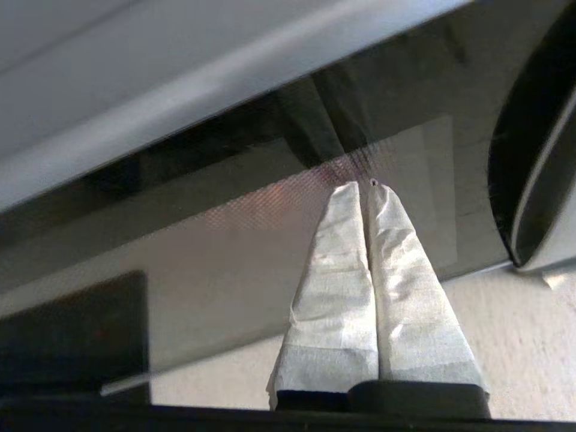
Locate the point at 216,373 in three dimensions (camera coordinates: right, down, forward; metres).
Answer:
(-0.062, 0.138, 0.344)

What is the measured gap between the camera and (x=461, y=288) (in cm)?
29.1

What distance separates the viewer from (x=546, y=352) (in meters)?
0.254

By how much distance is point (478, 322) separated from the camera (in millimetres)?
277

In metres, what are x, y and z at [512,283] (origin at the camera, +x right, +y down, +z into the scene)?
(0.170, 0.051, 0.277)

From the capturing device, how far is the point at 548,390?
0.807 ft

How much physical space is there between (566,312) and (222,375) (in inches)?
10.92

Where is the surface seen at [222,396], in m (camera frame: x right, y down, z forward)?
(-0.056, 0.156, 0.337)

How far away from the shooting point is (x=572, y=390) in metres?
0.241

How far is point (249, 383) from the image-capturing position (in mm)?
330

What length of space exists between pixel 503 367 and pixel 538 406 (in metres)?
0.031

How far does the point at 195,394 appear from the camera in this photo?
0.348m

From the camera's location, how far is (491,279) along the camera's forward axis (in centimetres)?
28.5

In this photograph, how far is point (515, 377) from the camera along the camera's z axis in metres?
0.256
